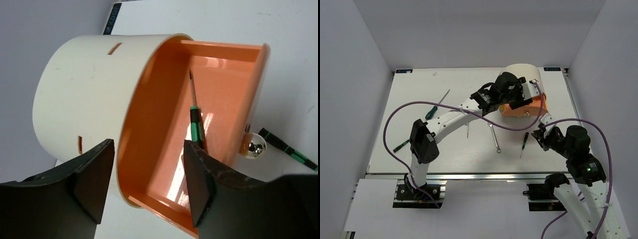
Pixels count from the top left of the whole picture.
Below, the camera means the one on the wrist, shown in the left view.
Of the point at (111,132) and the point at (275,192), which sits deeper in the scene?
the point at (111,132)
How far is the point at (49,118) away from the drawer near (218,74)?
212 millimeters
Tell me the distance from the camera to the drawer near (218,74).
223 millimeters
Is the point at (285,60) more distant from the camera than 200 millimeters?
yes
Calculate the distance from the point at (192,178) to the point at (285,60).
358 millimeters
